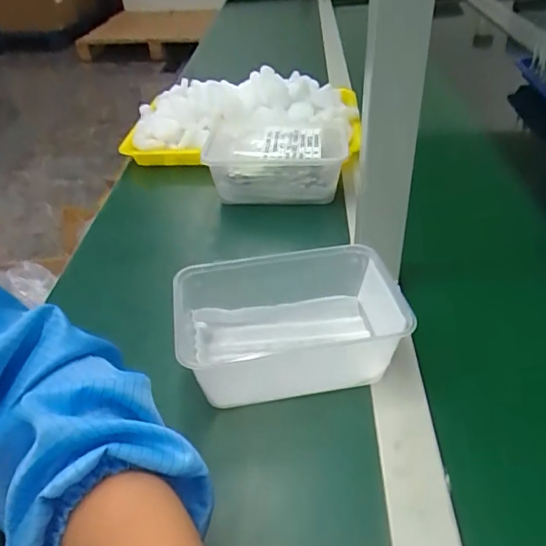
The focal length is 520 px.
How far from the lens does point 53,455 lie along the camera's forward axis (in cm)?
24.7

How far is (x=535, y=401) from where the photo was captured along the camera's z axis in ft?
1.77

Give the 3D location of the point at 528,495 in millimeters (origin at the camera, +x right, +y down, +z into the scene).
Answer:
(286, 249, 578)

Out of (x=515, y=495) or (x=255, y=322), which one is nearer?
(x=255, y=322)

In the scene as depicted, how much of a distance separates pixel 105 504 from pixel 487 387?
0.42 m

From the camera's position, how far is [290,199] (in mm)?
604

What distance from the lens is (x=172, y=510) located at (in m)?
0.24

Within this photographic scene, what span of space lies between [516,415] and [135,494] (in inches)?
17.70

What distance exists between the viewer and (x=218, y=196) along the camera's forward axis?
62.6 centimetres

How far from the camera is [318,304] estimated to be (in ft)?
1.49

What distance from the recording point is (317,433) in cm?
37.7

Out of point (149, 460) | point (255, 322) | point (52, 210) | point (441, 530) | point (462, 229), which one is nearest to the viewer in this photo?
point (149, 460)

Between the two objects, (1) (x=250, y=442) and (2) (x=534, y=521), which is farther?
(2) (x=534, y=521)

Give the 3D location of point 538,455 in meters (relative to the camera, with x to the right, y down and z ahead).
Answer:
(0.290, 0.199, 0.563)

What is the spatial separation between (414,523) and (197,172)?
46.6 centimetres

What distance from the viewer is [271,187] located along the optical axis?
1.915ft

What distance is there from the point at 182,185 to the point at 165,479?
48.0 cm

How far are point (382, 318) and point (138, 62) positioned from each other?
2455 mm

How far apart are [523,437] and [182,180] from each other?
50.4 centimetres

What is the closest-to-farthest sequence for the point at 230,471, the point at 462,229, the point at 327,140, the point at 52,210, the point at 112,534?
the point at 112,534, the point at 230,471, the point at 327,140, the point at 462,229, the point at 52,210

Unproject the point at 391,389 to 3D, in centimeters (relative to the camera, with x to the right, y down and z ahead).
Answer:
(9.1, 8.9, 39.4)

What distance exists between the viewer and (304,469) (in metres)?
0.37

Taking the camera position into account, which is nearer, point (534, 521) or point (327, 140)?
point (534, 521)
